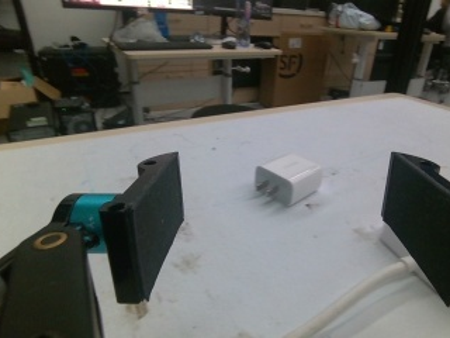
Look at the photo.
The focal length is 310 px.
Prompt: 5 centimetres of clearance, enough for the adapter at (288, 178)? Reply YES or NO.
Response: NO.

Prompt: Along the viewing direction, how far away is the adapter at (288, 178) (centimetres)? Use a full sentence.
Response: In this image, the depth of the adapter at (288, 178) is roughly 27.3 centimetres.

